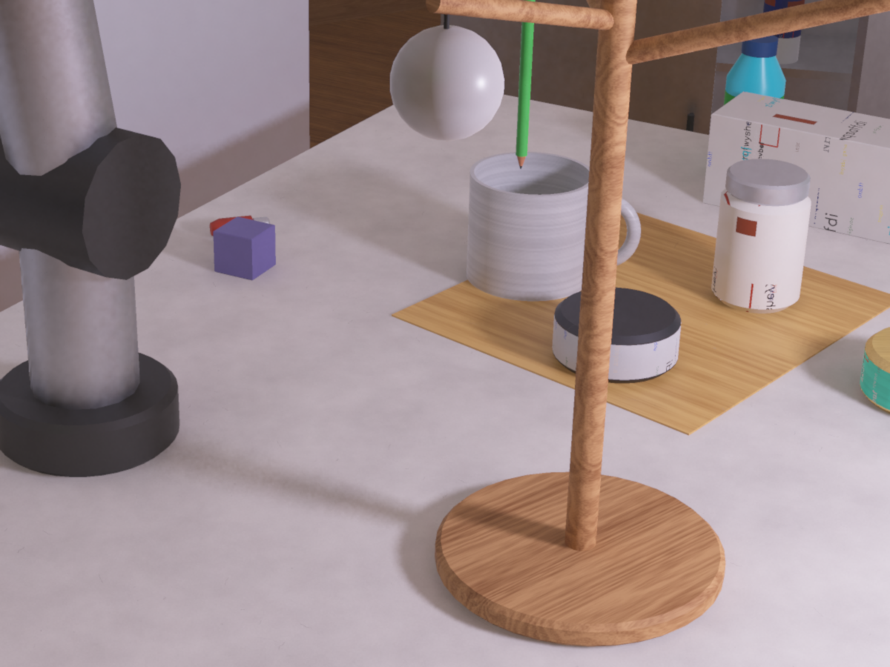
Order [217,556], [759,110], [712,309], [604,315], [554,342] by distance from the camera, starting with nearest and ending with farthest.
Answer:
[604,315] → [217,556] → [554,342] → [712,309] → [759,110]

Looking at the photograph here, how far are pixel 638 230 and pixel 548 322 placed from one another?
100 mm

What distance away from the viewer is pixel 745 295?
1266 mm

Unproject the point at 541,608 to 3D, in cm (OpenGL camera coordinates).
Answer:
(5.0, -14.2, -91.4)

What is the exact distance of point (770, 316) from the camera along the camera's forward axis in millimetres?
1273

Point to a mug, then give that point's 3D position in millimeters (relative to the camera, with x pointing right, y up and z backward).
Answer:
(532, 227), at (62, 75, -1259)

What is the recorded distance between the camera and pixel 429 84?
0.763m

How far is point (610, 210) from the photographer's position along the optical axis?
2.881 ft

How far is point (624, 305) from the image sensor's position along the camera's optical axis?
1198mm

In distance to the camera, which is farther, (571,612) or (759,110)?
(759,110)

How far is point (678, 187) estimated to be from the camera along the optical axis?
4.932 feet

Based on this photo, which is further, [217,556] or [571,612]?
[217,556]

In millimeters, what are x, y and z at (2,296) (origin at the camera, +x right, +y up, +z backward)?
(-371, 31, -1490)

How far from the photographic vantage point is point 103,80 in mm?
978

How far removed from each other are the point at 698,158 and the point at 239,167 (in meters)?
0.469

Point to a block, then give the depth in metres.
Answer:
[244,248], 1.298 metres

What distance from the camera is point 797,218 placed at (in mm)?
1244

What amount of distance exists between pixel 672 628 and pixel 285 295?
472mm

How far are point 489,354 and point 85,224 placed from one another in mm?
335
